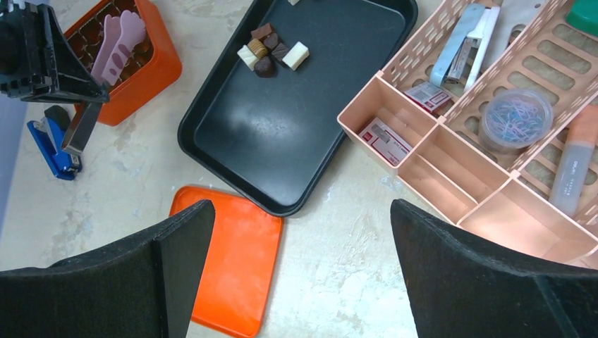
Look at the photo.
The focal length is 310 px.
**Question:** How far to the side of the end effector does the peach organizer located at <544, 59> lie?
**Answer:** Right 27.9 cm.

**Question:** Measure the sideways offset of the chocolate located at <264, 66> from the jaws.
**Answer:** Left 5.8 cm.

**Question:** Give me the fingertip distance to the black tray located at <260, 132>.
**Answer:** ~32.4 cm.

